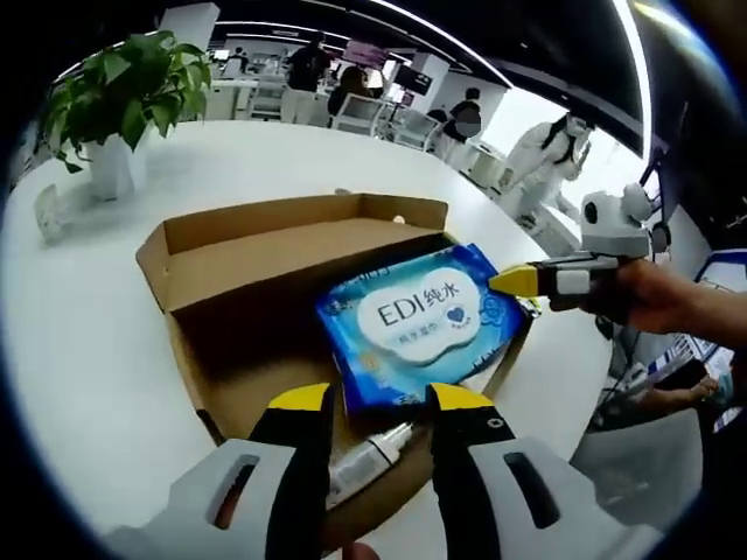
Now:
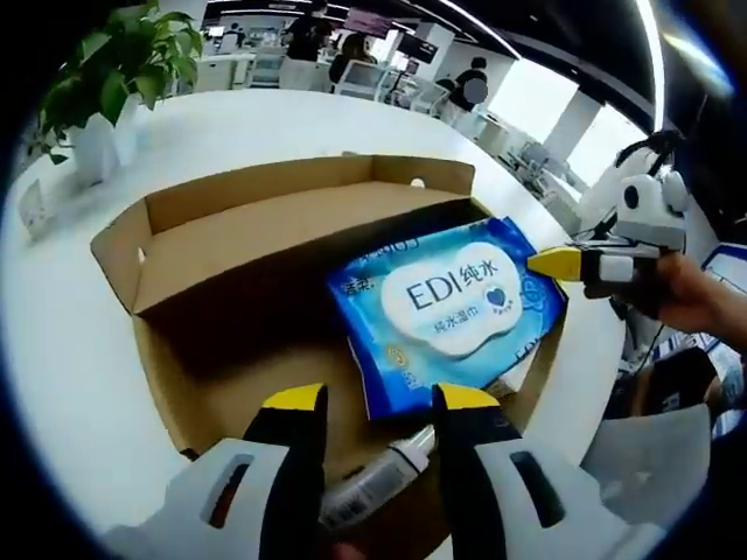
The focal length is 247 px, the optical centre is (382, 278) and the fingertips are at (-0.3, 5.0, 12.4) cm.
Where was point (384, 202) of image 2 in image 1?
[368, 236]
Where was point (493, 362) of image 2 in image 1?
[452, 369]
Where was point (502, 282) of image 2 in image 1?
[462, 302]
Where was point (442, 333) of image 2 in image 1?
[406, 344]
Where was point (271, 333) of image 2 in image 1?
[268, 344]
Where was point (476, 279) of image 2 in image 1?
[438, 300]
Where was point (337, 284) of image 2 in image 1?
[322, 305]
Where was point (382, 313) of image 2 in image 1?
[357, 328]
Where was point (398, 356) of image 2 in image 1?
[370, 363]
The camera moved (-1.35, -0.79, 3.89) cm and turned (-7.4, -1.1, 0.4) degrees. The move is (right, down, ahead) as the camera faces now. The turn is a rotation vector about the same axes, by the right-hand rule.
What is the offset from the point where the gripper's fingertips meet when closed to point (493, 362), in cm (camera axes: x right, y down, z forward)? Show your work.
Match in image 1: (452, 369)
Lens distortion: too large to triangulate
Depth by eye ≈ 14.3 cm
Right of the camera ≈ 7.2 cm
Down from the camera ≈ 5.5 cm
Offset = (right, down, depth) − fingertips = (7.2, 5.5, 14.3) − (-0.3, 5.0, 12.4) = (7.5, 0.5, 1.9) cm
Is that point where the fingertips would close? no
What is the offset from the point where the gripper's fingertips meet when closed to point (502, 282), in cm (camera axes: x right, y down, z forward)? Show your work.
Match in image 1: (462, 302)
Lens distortion: too large to triangulate
Depth by eye ≈ 16.8 cm
Right of the camera ≈ 8.9 cm
Down from the camera ≈ 0.4 cm
Offset = (right, down, depth) − fingertips = (8.9, 0.4, 16.8) − (-0.3, 5.0, 12.4) = (9.2, -4.6, 4.4) cm
Is that point where the fingertips would close? no
